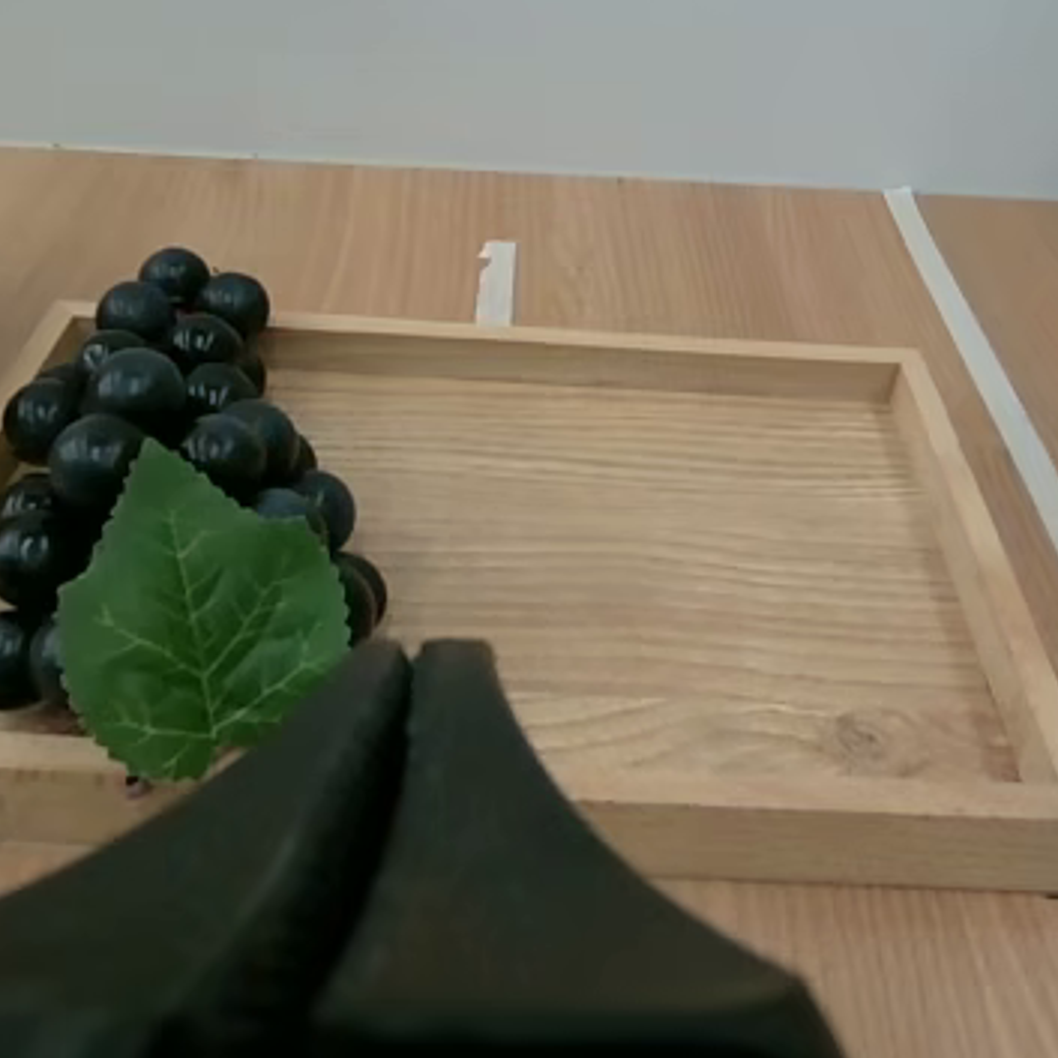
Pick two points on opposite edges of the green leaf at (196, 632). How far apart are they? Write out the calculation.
True size ≈ 5.0 cm
Endpoints: (122, 762), (261, 520)
Size in the image = √((261 - 122)² + (762 - 520)²) = 279 px
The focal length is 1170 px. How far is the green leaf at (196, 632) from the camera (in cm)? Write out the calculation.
Depth = focal length · true size / size in the image = 1170 · 5.0 / 279 = 21.0 cm
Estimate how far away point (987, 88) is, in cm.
46.4
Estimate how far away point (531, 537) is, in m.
0.300
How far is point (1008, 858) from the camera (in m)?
0.231
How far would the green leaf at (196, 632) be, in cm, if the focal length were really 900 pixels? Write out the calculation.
Depth = focal length · true size / size in the image = 900 · 5.0 / 279 = 16.1 cm
